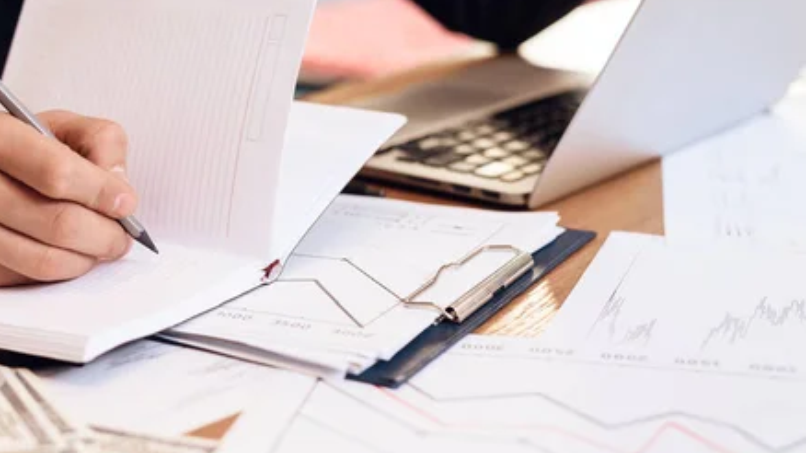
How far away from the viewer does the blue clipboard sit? Approx. 80.9 cm.
